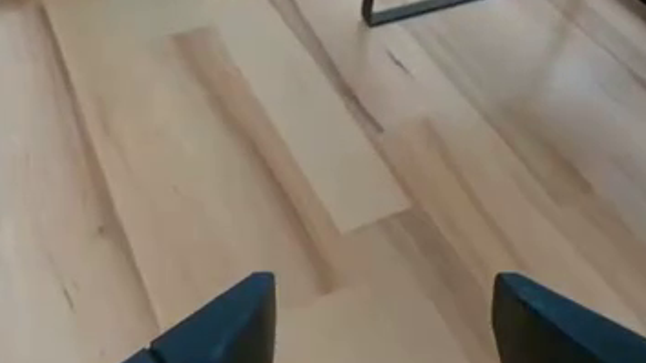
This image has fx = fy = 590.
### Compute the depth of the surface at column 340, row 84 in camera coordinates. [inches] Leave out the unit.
13.9

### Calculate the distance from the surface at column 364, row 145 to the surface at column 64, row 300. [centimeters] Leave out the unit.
16.6

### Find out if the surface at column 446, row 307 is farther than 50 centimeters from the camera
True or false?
false

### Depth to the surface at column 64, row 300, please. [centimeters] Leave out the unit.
25.8

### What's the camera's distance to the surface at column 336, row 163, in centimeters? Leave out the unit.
31.5

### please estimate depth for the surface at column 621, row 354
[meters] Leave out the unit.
0.071

